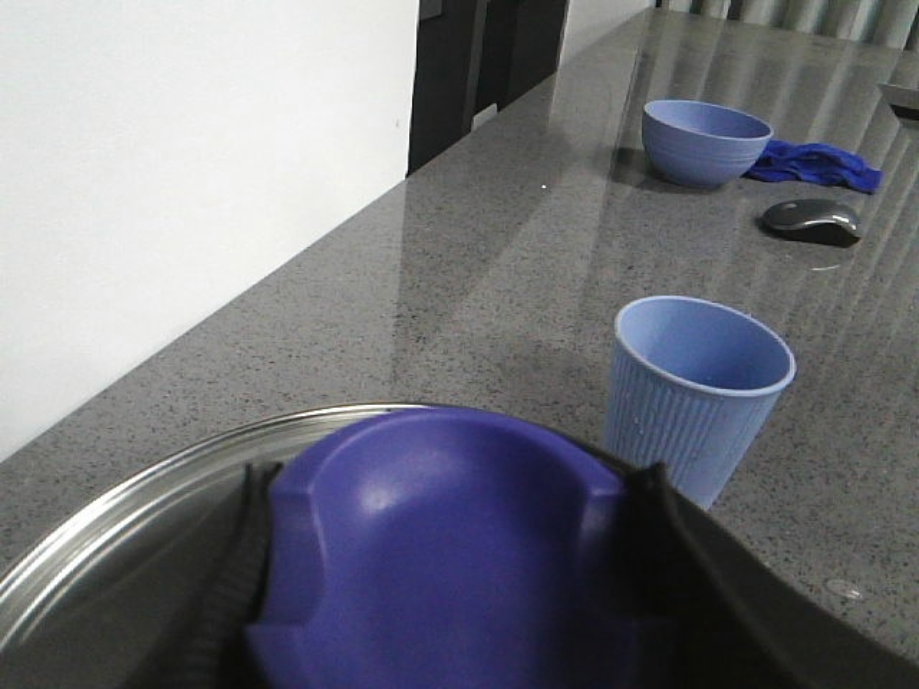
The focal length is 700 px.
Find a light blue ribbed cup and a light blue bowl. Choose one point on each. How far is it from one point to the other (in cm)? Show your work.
Light blue ribbed cup: pixel (675, 395), depth ≈ 31.0 cm
Light blue bowl: pixel (704, 144), depth ≈ 75.6 cm
Gap in the image plane ≈ 27.3 cm
Depth gap = 75.6 - 31.0 = 44.6 cm
Distance = √(gap in the image plane² + depth gap²) = √(27.3² + 44.6²) = 52.3 cm
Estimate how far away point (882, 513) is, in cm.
39.5
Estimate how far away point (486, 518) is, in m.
0.106
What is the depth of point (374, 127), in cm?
64.1
